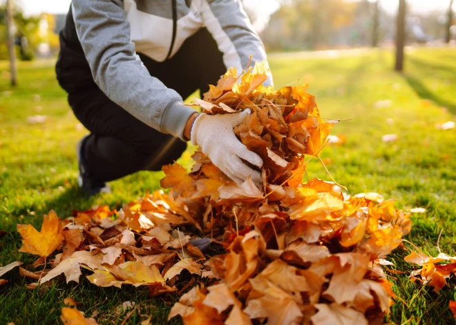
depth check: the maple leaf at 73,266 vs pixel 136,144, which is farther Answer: Pixel 136,144 is further.
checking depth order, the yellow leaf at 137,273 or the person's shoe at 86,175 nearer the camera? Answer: Pretty sure it's the yellow leaf.
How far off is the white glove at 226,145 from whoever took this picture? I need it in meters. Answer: Estimated at 1.076 m.
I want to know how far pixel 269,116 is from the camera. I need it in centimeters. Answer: It's 108.2 cm away.
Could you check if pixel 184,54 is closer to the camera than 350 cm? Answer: yep
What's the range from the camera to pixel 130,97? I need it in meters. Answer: Pixel 130,97 sits about 1.181 m away.
